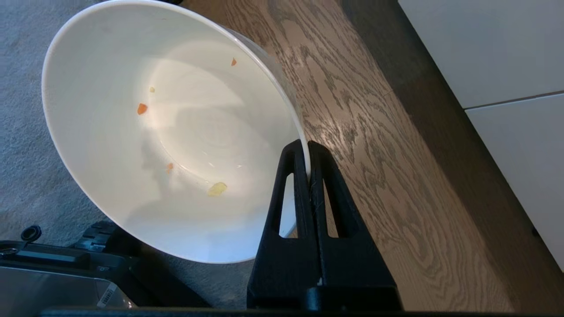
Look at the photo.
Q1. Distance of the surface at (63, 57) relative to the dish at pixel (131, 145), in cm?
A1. Approximately 6.6 cm.

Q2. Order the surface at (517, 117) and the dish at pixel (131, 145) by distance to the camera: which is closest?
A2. The dish at pixel (131, 145).

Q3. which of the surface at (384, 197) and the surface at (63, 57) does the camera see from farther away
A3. The surface at (384, 197).

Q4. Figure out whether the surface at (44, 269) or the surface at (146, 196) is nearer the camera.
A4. The surface at (146, 196).

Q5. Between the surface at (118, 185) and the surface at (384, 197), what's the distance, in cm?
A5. Approximately 56.1 cm.

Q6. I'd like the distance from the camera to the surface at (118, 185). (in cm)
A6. Approximately 17.2 cm.

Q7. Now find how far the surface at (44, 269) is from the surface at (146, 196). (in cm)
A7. Approximately 32.1 cm.

